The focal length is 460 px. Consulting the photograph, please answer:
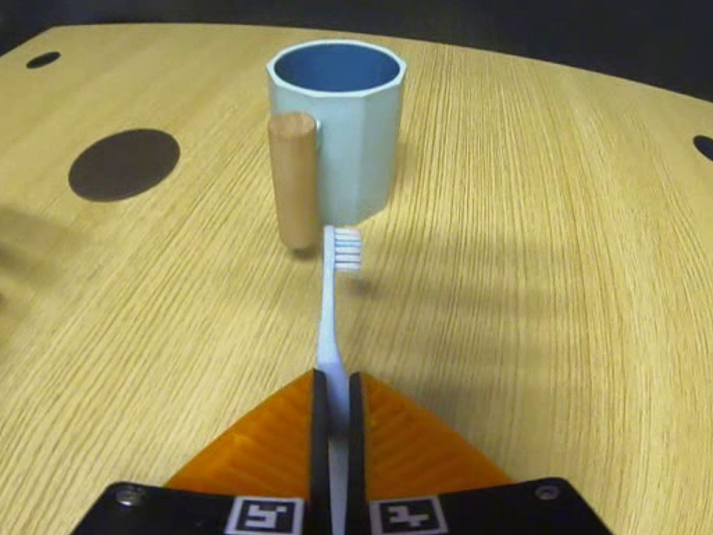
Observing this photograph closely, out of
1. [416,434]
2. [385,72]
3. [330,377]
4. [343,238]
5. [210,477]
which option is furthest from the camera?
[385,72]

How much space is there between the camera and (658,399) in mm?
192

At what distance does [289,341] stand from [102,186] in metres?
0.20

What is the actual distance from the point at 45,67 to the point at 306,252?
492 mm

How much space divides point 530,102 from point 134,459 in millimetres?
440

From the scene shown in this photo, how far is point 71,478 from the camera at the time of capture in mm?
155

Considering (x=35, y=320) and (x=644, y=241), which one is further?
(x=644, y=241)

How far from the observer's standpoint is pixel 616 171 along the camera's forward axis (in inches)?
12.37

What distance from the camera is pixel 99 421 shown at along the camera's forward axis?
0.18 metres

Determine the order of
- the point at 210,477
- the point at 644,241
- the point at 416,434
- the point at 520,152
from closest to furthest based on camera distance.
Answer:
the point at 210,477 < the point at 416,434 < the point at 644,241 < the point at 520,152

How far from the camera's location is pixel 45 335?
0.20 meters

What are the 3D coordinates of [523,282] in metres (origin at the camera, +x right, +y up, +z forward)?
(0.096, -0.013, 0.245)

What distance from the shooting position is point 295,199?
210 millimetres

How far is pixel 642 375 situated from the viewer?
0.20 m

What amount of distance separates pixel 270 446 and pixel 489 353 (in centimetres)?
14.3

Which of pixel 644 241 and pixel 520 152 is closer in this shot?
pixel 644 241

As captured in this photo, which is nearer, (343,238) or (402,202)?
(343,238)

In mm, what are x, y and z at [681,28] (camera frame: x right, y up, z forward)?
(380, 276, 329)

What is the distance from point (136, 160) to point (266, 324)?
18.9 centimetres

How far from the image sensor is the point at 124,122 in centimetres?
33.4

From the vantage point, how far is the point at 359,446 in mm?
105

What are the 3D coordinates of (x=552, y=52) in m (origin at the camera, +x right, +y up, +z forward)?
(0.238, 0.273, 0.428)

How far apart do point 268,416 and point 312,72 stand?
0.702ft
